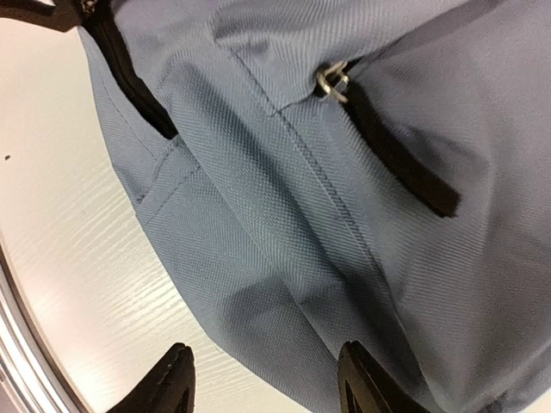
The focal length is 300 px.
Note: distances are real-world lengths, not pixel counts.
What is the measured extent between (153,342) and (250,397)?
0.07 metres

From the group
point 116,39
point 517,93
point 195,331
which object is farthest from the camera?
point 195,331

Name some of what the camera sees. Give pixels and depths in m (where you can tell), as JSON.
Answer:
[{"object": "fabric", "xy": [327, 198], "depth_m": 0.106}, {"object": "metal ring", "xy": [331, 79]}]

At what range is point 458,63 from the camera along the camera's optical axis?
97 mm

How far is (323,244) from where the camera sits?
0.11 m

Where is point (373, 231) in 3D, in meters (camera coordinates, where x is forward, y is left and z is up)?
(0.106, -0.039, -0.009)

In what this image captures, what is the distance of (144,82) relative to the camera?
11.5 centimetres

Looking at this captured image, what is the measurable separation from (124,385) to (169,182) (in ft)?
0.54

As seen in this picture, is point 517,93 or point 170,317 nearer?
point 517,93

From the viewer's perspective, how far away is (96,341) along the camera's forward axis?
6.96 inches

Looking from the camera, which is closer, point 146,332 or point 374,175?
point 374,175

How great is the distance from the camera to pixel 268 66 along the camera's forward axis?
96 mm

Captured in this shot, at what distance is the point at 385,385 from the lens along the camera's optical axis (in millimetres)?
66

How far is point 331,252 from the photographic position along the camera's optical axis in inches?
4.34

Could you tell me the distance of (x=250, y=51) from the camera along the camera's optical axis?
0.10m

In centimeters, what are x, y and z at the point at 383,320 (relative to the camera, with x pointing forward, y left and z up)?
(10.9, -4.6, -4.6)

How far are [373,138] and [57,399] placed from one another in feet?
0.98

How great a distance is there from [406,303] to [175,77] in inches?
5.03
